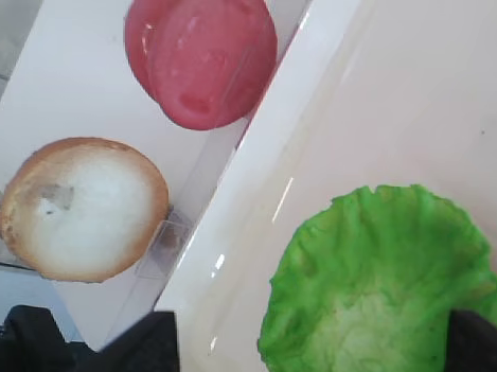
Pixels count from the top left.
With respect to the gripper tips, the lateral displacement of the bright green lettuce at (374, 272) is 2.5 centimetres right.
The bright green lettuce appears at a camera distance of 20.4 centimetres.
